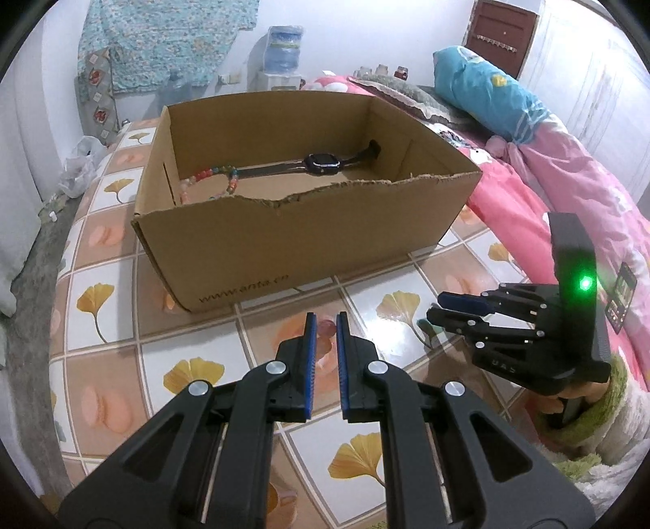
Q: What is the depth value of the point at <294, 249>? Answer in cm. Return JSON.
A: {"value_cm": 17.6}
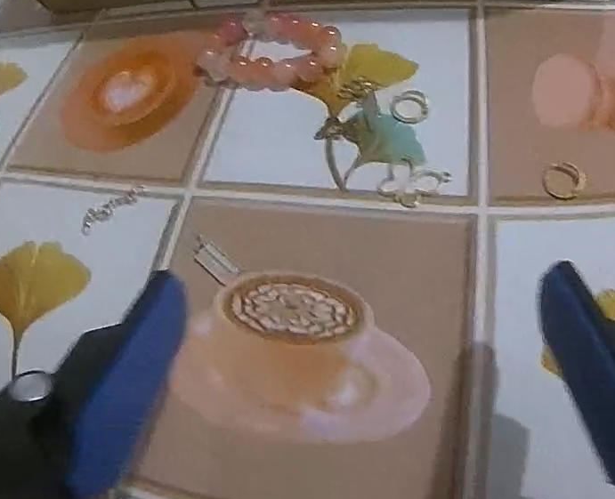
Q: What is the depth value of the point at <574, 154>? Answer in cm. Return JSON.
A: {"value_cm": 15.9}
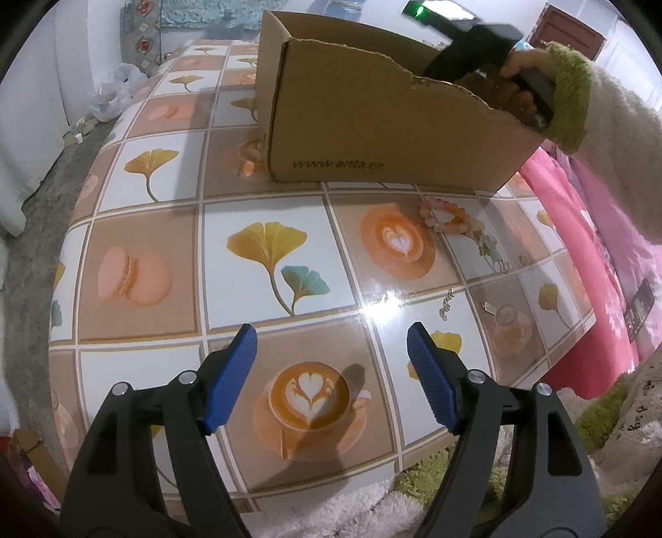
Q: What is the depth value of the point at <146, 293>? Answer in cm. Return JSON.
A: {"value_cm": 12.3}
